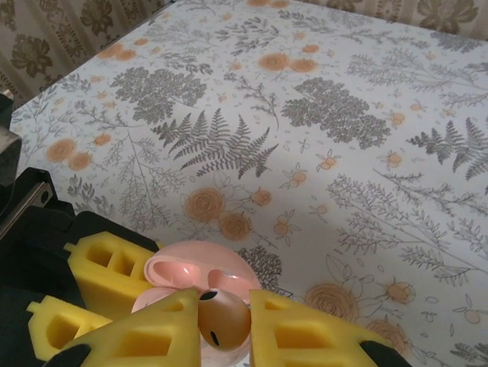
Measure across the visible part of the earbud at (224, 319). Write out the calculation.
True size ≈ 1.6 cm
Edges: (224, 291), (224, 351)
Size in pixels = 351 − 291 = 60 px
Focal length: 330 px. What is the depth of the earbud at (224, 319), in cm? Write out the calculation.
Distance = focal length × true size ÷ size in pixels = 330 × 1.6 ÷ 60 = 8.8 cm
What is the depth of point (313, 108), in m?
0.386
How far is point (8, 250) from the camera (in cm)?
12.7
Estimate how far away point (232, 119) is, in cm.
39.8
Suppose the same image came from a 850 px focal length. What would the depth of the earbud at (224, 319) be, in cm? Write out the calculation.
Distance = focal length × true size ÷ size in pixels = 850 × 1.6 ÷ 60 = 22.7 cm
